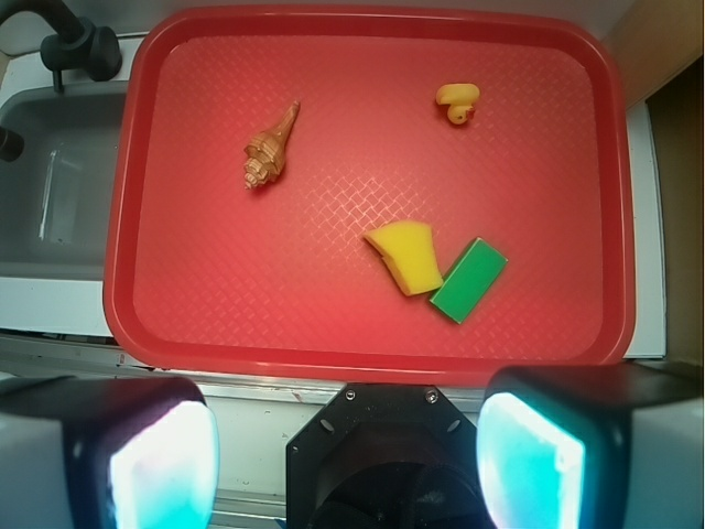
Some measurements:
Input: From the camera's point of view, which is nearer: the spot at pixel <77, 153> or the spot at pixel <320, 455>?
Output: Looks like the spot at pixel <320, 455>.
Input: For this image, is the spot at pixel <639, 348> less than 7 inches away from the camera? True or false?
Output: False
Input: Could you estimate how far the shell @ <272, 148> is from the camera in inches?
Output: It's roughly 10.9 inches from the lens.
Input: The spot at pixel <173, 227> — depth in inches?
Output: 11.9 inches or so.
